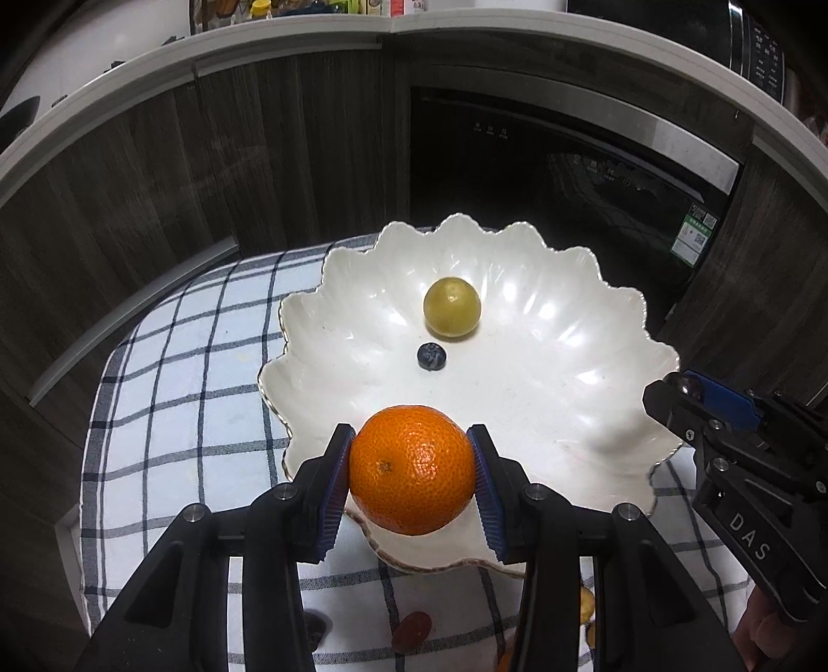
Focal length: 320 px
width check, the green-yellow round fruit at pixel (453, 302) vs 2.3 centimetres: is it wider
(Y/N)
Y

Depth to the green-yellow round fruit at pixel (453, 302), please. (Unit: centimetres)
About 24.4 centimetres from the camera.

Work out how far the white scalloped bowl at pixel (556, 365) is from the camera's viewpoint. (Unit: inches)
9.9 inches or so.

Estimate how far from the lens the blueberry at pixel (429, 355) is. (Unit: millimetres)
Roughly 243 millimetres.

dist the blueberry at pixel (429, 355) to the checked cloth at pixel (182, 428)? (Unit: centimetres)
I'd say 21.8 centimetres.

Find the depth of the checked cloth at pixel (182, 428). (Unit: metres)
0.213 metres.

